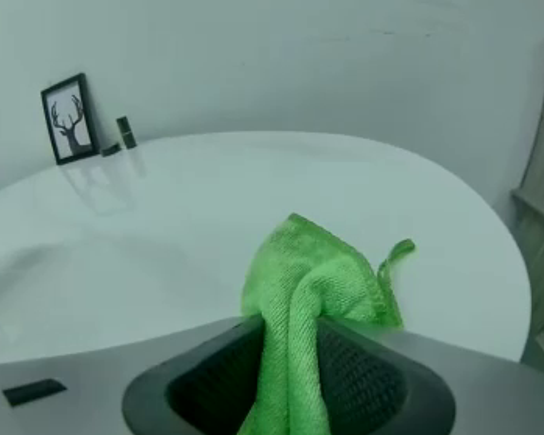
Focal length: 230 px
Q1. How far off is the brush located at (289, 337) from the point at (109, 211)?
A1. no brush in view

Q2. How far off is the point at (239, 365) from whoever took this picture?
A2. 8.5cm

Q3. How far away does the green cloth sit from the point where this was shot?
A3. 10.0cm

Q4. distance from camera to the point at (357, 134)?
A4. 56.7cm

